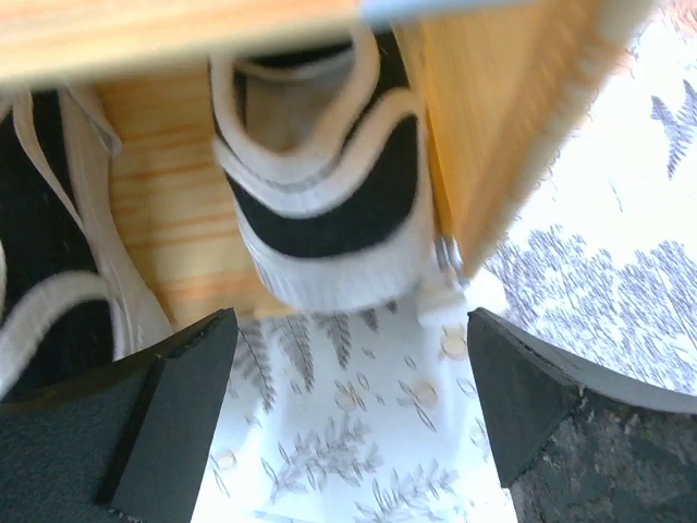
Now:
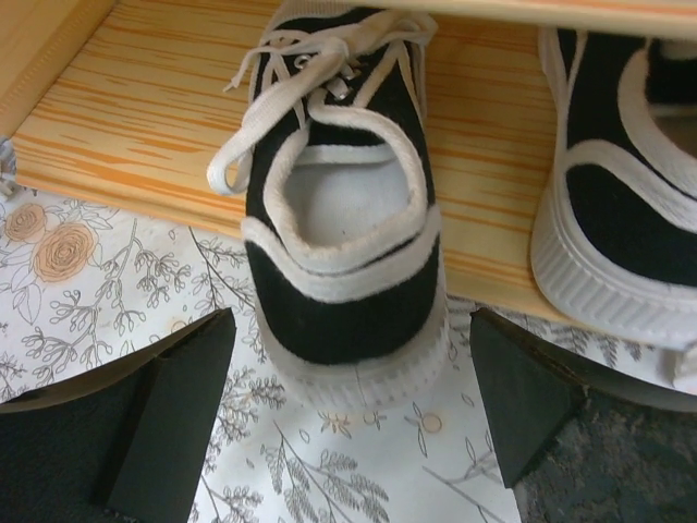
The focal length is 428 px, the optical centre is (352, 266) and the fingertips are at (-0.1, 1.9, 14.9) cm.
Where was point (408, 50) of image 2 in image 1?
[34, 98]
